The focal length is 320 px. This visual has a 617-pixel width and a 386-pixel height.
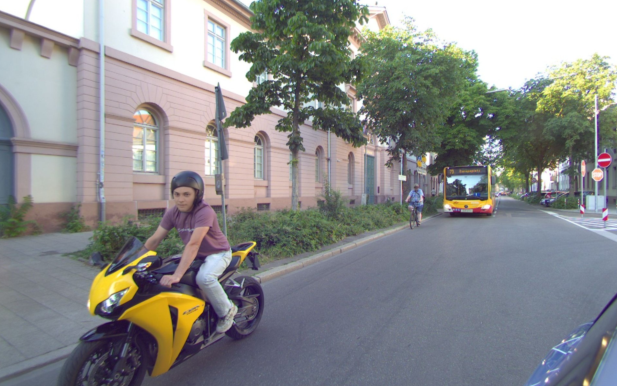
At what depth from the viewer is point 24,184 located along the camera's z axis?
854 cm

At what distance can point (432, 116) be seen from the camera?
2051cm

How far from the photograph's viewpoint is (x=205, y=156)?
45.6 feet

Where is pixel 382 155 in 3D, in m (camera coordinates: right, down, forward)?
(7.40, -3.63, 32.04)

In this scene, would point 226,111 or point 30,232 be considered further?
point 30,232

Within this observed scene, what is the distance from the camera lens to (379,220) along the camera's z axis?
12961mm

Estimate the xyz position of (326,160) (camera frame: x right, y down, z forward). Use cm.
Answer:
(124, -221, 2239)

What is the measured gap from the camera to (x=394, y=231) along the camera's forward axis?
12.4m

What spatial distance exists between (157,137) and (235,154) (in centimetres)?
368

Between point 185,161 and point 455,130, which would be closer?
point 185,161

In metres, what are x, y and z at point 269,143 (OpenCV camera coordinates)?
(-2.06, -2.52, 17.08)

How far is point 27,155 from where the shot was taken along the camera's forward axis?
28.1 ft

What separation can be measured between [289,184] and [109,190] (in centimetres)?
1001

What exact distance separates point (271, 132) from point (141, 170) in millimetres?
7325

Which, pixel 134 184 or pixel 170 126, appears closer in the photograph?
pixel 134 184

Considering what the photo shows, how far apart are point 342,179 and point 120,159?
1569 centimetres

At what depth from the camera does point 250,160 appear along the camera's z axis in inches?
617

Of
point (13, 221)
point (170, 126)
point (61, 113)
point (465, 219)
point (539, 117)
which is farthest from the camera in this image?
point (539, 117)

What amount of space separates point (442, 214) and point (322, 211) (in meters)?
11.2

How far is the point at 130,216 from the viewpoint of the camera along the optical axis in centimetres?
1047

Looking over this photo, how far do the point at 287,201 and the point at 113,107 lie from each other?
10.0 m

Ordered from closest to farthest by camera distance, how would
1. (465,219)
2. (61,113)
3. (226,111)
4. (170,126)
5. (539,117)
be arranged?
(226,111)
(61,113)
(170,126)
(465,219)
(539,117)

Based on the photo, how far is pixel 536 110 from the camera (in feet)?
89.6
